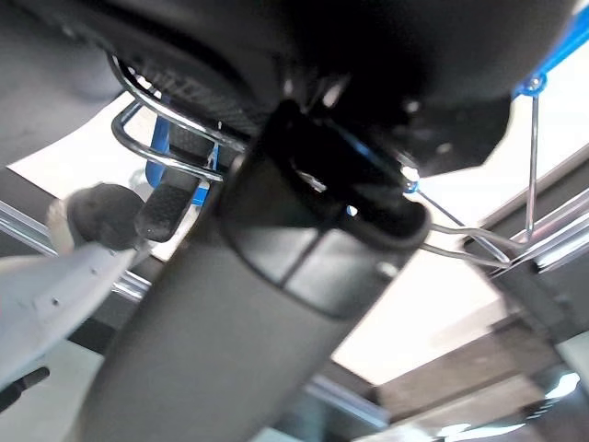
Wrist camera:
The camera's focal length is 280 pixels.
**Work out whether pixel (95, 345) or pixel (490, 246) is the more distant one.**
Pixel (95, 345)

**Find the depth of pixel (52, 363). Answer in inches.**
25.7 inches

**Estimate the camera's range to pixel (87, 365). Answer in inches.**
27.5 inches

**Given pixel (91, 364) and pixel (553, 88), return the one closer to the camera.**
Pixel (553, 88)

**Give the 3D distance separating pixel (91, 364) and pixel (526, 119). Answer in inches.**
43.0 inches

**Pixel (526, 119): less than 8 inches from camera? Write 1 for yes and 0 for no.**
0

